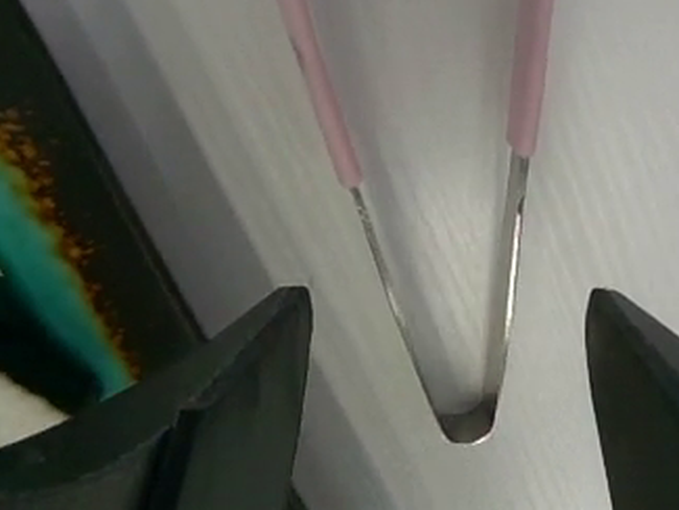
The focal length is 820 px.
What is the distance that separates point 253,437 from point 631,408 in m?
0.052

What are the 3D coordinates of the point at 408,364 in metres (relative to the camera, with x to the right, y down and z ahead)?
(0.020, 0.031, 0.234)

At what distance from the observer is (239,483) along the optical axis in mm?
108

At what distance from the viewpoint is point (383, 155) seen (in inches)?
8.33

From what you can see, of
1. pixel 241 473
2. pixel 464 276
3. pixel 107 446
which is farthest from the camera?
pixel 464 276

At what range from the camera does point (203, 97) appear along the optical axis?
20.5cm

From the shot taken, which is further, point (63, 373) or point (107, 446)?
point (63, 373)

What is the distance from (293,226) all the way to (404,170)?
0.033 metres

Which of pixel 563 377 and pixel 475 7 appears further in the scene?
pixel 563 377

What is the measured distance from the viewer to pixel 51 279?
8.08 inches

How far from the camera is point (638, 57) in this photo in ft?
0.664

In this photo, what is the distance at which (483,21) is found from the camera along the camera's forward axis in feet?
0.653

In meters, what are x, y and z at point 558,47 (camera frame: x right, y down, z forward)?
(0.056, -0.053, 0.201)

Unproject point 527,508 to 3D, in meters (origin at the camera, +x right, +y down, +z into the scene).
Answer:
(0.059, 0.079, 0.254)

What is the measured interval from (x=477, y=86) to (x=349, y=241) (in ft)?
0.173

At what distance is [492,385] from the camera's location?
0.778 feet

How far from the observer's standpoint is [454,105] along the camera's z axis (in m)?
0.207

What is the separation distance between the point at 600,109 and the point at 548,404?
8.9cm

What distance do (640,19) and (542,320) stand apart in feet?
0.286

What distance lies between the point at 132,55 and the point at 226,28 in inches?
0.92

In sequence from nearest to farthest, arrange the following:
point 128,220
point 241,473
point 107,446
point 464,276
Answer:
point 107,446
point 241,473
point 128,220
point 464,276

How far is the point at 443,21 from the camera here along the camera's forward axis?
19.9 cm

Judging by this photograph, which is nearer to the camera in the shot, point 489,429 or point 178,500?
point 178,500
